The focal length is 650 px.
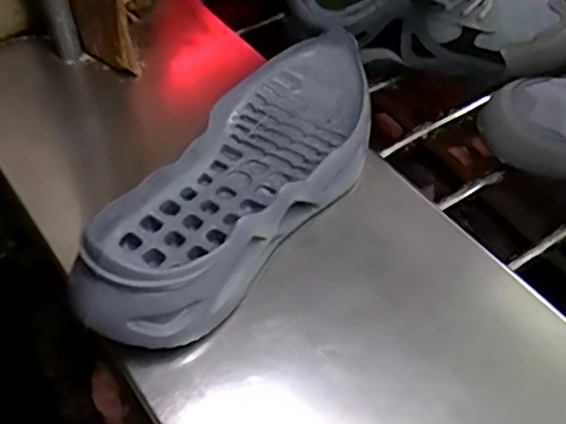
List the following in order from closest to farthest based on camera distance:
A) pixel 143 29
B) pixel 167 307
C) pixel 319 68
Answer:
pixel 167 307, pixel 319 68, pixel 143 29

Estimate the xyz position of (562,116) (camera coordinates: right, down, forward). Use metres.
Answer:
(0.208, -0.071, 0.487)

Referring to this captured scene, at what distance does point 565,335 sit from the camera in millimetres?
396

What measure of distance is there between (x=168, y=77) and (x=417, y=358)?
389 millimetres

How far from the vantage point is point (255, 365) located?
0.375 meters

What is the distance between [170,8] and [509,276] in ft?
1.331

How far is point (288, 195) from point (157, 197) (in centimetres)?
8.5

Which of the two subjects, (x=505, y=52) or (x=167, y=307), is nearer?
(x=167, y=307)

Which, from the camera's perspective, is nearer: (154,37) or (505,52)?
(505,52)

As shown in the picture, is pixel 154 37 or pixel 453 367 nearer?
pixel 453 367

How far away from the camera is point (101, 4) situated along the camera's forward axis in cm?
50.9

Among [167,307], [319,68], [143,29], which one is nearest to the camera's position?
[167,307]

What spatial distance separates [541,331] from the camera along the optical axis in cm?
40.0

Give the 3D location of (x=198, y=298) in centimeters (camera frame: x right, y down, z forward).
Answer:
(-4.9, 5.0, 37.3)

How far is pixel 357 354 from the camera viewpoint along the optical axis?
393mm

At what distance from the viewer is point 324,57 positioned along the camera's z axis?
519 mm

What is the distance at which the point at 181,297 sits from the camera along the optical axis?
36.7 centimetres

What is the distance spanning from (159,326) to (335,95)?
234 millimetres

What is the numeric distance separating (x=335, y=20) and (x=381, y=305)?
9.79 inches

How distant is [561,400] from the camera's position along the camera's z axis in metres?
0.371

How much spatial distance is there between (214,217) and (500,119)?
24.2 centimetres

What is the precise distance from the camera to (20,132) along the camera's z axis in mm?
478

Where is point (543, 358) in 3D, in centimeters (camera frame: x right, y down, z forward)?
(15.5, 8.7, 38.9)
